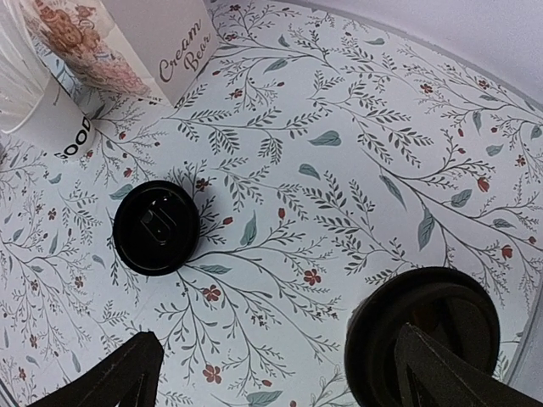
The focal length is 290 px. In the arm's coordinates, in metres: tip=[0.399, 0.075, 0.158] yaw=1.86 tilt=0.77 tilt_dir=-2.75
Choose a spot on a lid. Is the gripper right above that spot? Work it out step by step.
Lid: at (157, 220)
Where the gripper would land: (295, 318)
Offset right in the picture ~ -0.128 m
Offset up in the picture ~ 0.090 m
Picture right, in the arm's axes = (cos(yaw), sin(yaw)) = (cos(1.86), sin(1.86)) = (-0.285, 0.958)
Picture up, in the arm's axes = (-sin(yaw), cos(yaw)) = (-0.958, -0.285)
Move = offset right * picture right + offset up * picture up = -0.128 * (-0.285, 0.958) + 0.090 * (-0.958, -0.285) = (-0.050, -0.148) m
New position = tip + move = (0.399, 0.075) + (-0.050, -0.148) = (0.349, -0.073) m
Length of the move = sqrt((-0.050)**2 + (-0.148)**2) = 0.156 m
Lined up (within 0.02 m)? 0.156 >= 0.02, so no
